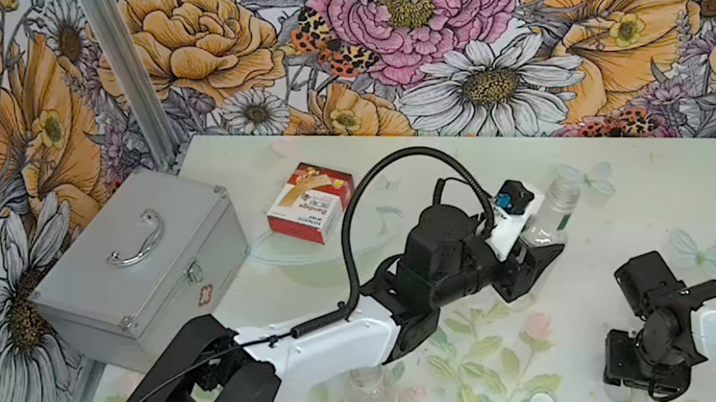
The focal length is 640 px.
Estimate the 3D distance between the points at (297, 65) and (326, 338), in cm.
68.5
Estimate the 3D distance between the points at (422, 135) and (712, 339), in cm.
75.3
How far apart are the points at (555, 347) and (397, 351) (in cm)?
37.9
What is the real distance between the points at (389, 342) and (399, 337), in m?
0.01
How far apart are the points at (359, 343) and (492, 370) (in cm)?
39.1
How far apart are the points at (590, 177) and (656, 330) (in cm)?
52.4
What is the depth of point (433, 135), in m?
1.27
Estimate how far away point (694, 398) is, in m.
0.92
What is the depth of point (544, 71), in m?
1.15
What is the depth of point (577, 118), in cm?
124.4
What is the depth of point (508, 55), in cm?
111.9
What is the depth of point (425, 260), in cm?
66.3
